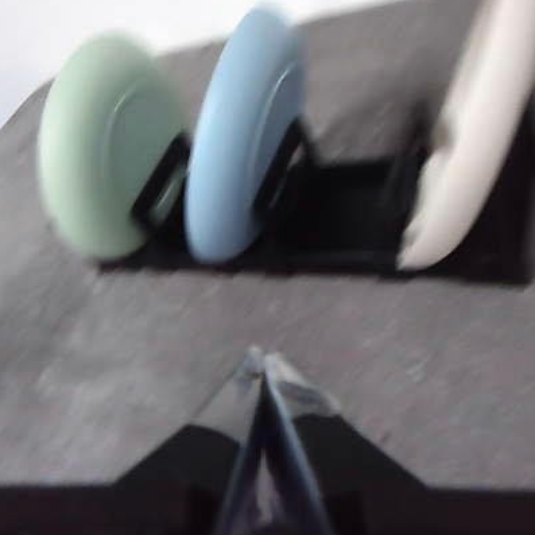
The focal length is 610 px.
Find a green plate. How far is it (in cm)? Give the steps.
Pixel: (112, 115)
Edges: (69, 245), (139, 47)
Size in the image = √((139 - 69)² + (245 - 47)²) = 210 px
Actual size ≈ 17.2 cm
Distance from the camera = focal length · actual size / size in the image = 610 · 17.2 / 210 = 50.0 cm
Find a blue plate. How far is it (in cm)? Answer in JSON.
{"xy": [252, 99], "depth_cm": 37.6}
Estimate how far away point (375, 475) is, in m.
0.083
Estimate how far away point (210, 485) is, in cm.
7.8
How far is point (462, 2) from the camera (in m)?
0.630
